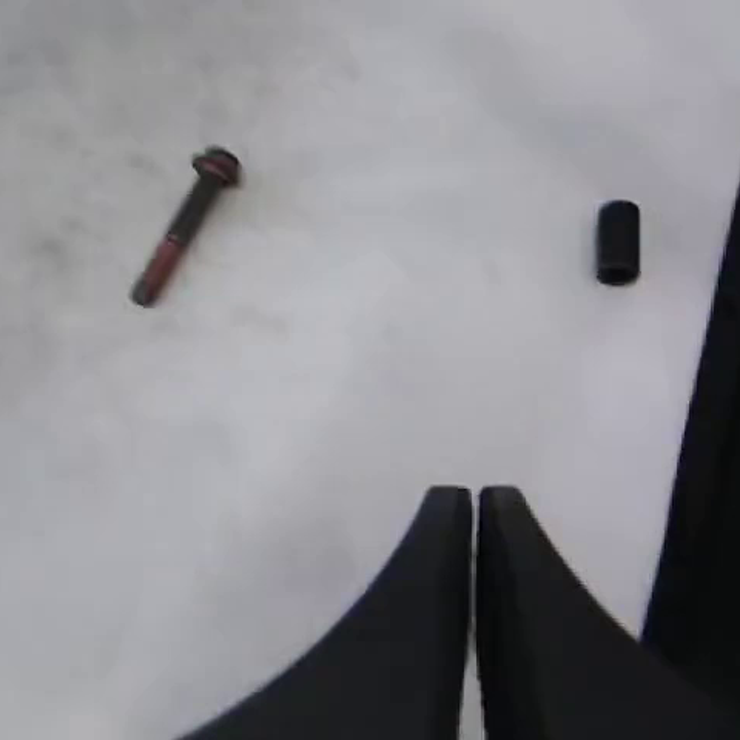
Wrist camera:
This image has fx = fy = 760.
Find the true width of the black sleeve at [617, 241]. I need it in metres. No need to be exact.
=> 0.02 m.
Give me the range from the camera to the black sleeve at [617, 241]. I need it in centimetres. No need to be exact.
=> 31 cm.
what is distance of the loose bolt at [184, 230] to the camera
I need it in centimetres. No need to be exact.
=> 31 cm.
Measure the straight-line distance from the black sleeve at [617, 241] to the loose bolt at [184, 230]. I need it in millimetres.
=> 175 mm.
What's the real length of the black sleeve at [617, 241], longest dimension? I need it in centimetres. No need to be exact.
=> 4 cm.
